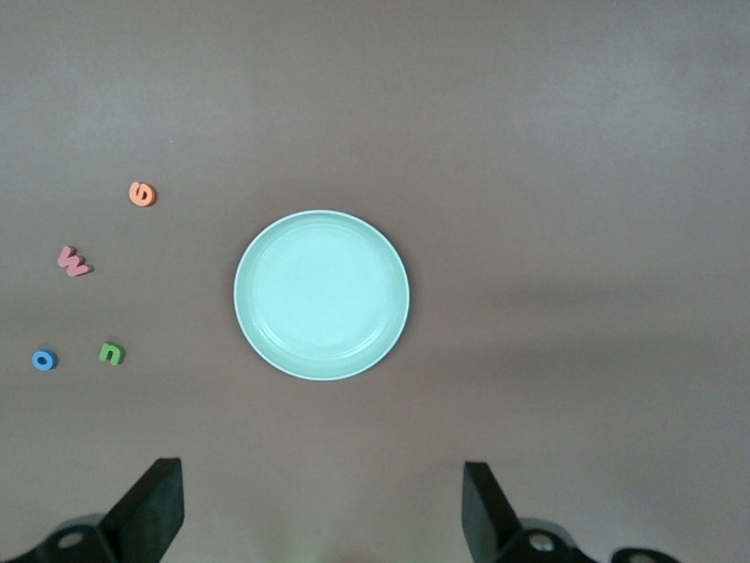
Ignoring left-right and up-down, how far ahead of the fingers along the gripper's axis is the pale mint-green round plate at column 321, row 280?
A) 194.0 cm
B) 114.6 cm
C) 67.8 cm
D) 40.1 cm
D

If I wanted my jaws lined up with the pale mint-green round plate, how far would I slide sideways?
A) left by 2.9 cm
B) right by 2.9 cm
A

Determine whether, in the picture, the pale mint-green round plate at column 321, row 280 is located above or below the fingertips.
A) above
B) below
A

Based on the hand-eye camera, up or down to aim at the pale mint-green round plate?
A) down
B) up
B

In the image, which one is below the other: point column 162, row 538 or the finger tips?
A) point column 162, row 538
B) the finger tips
A

